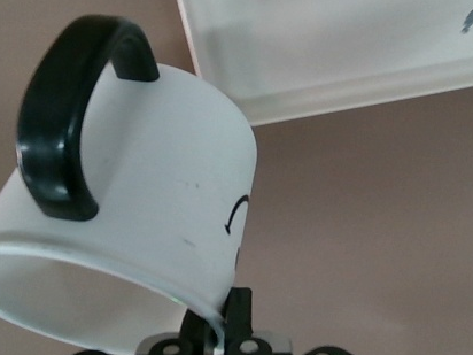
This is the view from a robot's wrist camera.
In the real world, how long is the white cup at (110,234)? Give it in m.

roughly 0.110 metres

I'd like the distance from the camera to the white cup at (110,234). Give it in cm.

roughly 11.1 centimetres

